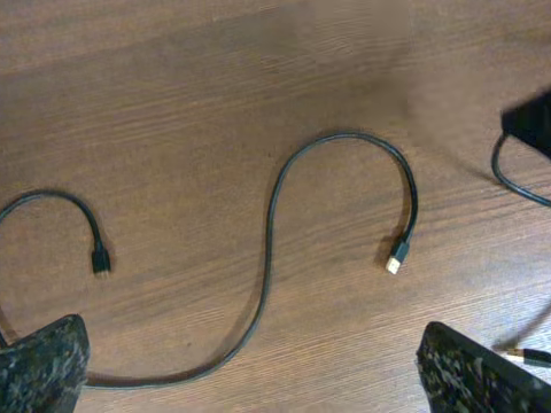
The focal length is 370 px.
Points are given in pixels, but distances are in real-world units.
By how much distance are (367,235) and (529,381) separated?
0.963 ft

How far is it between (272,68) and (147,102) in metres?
0.13

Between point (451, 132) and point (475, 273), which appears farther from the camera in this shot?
point (451, 132)

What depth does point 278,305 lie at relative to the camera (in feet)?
1.12

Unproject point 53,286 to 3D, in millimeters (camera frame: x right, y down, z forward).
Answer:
(-208, 75, 338)

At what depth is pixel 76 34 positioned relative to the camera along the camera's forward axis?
0.39 metres

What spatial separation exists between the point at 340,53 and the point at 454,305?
0.27 meters

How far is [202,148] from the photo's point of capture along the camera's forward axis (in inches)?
14.46

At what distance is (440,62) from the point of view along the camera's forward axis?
39.2 centimetres

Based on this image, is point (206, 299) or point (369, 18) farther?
point (369, 18)

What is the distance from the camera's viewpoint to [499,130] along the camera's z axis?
1.250 feet

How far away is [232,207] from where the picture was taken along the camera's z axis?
0.36 metres

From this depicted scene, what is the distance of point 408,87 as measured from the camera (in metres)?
0.39

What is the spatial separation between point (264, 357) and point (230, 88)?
0.26 meters

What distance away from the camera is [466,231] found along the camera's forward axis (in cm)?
36.1

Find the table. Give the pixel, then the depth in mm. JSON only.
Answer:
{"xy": [180, 93], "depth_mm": 377}

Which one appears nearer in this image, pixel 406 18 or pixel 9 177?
pixel 9 177

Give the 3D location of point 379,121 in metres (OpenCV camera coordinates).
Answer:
(0.104, -0.086, 0.379)
